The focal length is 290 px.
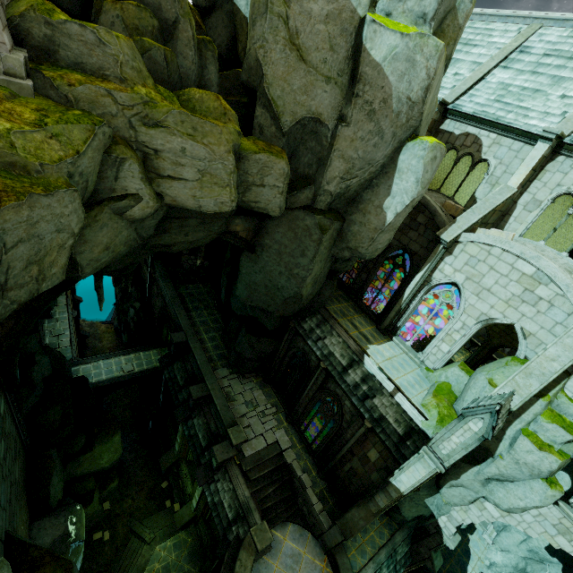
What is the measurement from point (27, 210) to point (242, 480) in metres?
16.1

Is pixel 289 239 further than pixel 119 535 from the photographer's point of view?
No

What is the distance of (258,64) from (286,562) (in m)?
22.1

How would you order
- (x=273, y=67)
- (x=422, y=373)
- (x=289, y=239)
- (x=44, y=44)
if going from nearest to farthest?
(x=44, y=44), (x=273, y=67), (x=289, y=239), (x=422, y=373)

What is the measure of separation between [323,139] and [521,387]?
11489mm

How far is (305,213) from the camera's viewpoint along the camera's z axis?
1212cm

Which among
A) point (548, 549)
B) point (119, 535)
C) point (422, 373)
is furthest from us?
point (548, 549)

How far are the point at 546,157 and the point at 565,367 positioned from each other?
9796 mm

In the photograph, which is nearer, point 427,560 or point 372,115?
point 372,115

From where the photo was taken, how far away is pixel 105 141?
7.14 m

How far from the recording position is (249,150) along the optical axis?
10.0 m

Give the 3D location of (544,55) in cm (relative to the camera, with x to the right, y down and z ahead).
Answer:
(1381, -1233, 1532)

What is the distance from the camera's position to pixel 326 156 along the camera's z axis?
36.9 ft

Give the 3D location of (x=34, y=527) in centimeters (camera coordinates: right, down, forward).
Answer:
(-1113, 1065, 1265)

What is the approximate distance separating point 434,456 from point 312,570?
9869 mm

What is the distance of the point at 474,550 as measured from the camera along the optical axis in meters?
24.3

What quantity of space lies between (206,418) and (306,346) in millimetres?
7887

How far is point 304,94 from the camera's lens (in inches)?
405

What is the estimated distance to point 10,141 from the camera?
16.8 ft

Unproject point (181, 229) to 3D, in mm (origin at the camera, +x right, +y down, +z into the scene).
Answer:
(-3942, -2130, 10734)

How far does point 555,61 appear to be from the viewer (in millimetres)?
14898

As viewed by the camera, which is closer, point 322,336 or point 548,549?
point 322,336

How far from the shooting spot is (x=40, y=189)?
5.14 metres
